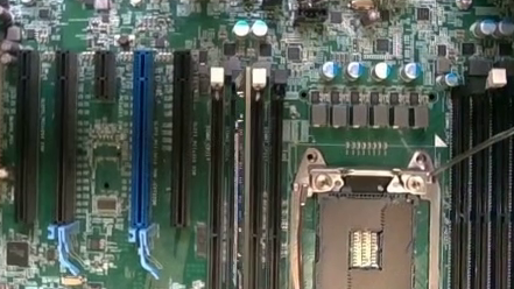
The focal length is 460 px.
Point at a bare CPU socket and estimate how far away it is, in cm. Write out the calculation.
Position in the image: (364, 246)
Edges: (318, 251), (413, 251)
Size in pixels = 413 - 318 = 95 px
Physical size ≈ 4.9 cm
Depth = focal length * physical size / size in pixels = 460 * 4.9 / 95 = 23.7 cm
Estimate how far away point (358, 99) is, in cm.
23.9
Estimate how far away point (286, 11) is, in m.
0.241
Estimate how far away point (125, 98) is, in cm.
24.4
